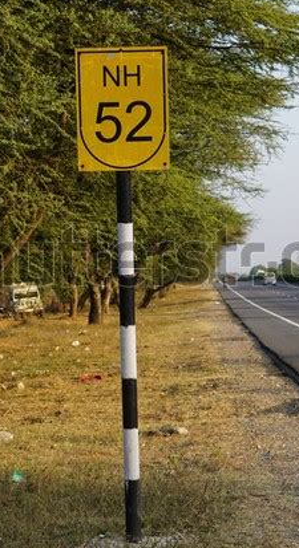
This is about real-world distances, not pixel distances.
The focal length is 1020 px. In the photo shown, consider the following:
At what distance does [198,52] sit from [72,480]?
531 cm

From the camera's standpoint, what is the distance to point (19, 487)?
7.37m

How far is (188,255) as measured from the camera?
3044cm

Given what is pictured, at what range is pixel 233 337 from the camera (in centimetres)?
2532

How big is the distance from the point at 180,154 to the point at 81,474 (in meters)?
7.16

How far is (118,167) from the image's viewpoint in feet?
19.6

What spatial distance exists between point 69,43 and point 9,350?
1491 cm

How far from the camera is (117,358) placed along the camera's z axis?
20.6m

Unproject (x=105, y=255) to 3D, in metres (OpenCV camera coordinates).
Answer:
(-0.83, -0.35, 19.40)

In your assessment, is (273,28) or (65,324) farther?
(65,324)

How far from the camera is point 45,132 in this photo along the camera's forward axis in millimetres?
10477

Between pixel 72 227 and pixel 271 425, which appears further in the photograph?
pixel 72 227

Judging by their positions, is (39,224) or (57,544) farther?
(39,224)

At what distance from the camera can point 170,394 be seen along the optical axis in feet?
44.0

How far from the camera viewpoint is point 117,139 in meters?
5.97

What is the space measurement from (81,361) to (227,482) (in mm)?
12616

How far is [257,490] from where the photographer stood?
290 inches

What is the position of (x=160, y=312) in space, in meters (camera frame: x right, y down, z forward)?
(0.51, 1.84, 48.82)

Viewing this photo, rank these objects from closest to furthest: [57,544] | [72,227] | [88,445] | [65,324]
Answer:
[57,544]
[88,445]
[72,227]
[65,324]

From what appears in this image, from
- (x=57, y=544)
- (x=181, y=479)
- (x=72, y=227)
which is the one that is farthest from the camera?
(x=72, y=227)

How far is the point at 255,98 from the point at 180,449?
461 centimetres

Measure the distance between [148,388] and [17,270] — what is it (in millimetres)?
4309

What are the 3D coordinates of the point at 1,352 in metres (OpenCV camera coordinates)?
(-3.45, 1.83, 23.88)
